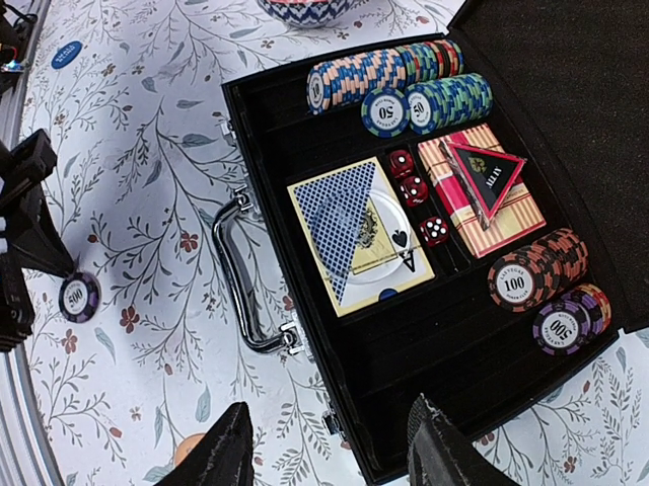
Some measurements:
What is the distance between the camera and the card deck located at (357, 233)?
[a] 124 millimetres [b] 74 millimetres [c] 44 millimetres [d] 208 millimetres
d
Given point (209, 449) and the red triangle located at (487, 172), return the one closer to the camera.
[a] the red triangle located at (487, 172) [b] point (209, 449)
b
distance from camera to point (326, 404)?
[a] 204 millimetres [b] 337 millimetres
a
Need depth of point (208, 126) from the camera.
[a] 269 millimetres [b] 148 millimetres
a
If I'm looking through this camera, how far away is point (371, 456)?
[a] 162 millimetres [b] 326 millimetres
a
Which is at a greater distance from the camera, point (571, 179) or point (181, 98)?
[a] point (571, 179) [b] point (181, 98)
b
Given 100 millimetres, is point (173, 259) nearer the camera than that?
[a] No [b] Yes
a
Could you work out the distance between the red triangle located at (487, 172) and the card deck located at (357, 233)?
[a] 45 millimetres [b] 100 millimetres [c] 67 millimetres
b
